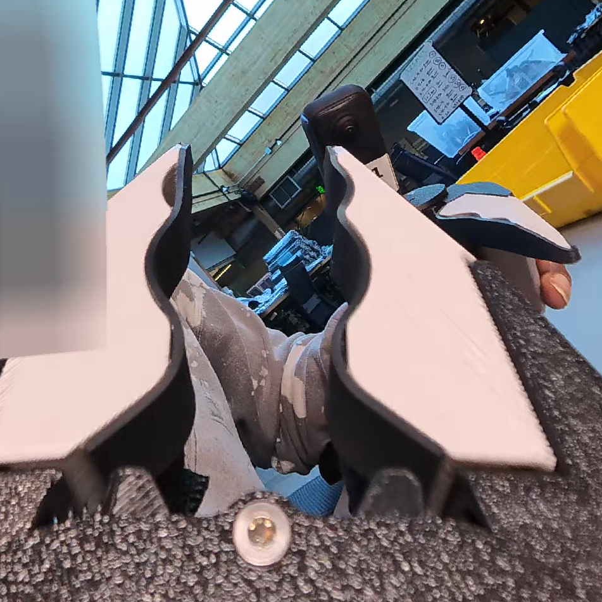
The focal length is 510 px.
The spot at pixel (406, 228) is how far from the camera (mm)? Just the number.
104
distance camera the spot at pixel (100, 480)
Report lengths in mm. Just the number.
68
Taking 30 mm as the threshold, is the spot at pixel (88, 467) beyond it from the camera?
yes
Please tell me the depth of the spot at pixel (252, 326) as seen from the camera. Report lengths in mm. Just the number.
562
